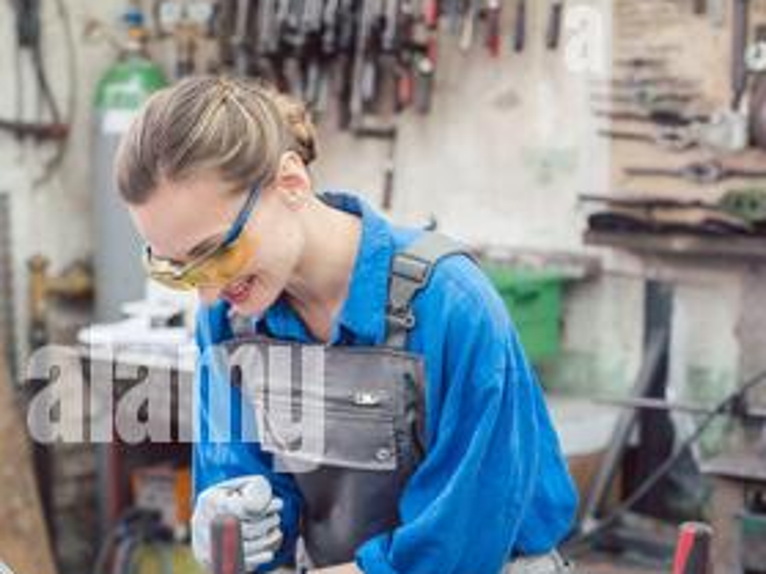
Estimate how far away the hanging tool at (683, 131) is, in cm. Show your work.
Opposite edges: (599, 131), (747, 131)
True size across the line of sight ≈ 34.2 cm
Apparent size = 747 - 599 = 148 px
Focal length ≈ 1590 px
Distance from the camera = focal length × true size / apparent size = 1590 × 34.2 / 148 = 367.4 cm
